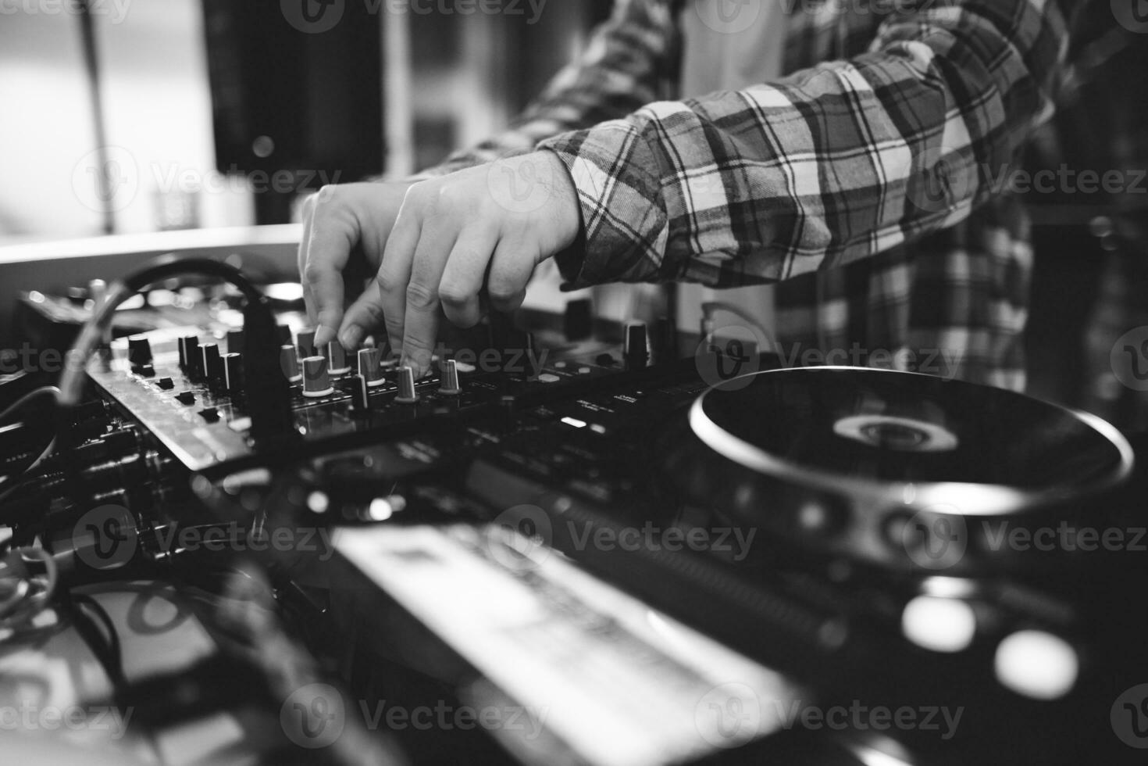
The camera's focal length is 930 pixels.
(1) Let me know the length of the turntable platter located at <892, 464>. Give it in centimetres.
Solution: around 20.6 centimeters
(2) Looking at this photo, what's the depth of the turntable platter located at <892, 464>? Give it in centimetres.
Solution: around 41.0 centimeters
